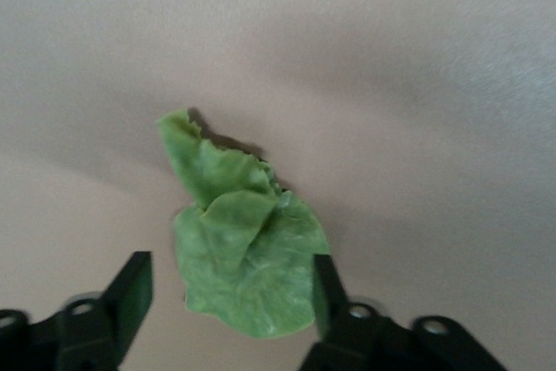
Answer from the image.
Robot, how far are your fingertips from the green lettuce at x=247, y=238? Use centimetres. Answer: 3.7 cm
